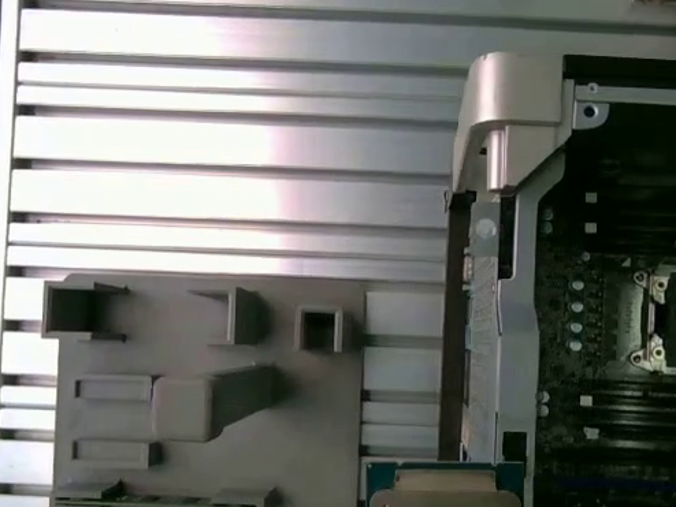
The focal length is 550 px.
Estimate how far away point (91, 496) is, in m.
0.360
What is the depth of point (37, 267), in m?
0.397
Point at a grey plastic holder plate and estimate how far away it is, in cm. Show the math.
Location: (294, 448)
Opposite edges: (56, 419), (359, 427)
Span in the image = sqrt((359 - 56)**2 + (427 - 419)**2) = 303 px
Real span ~ 21.6 cm
Distance = focal length * real span / span in the image = 550 * 21.6 / 303 = 39.2 cm
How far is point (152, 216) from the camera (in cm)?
39.6
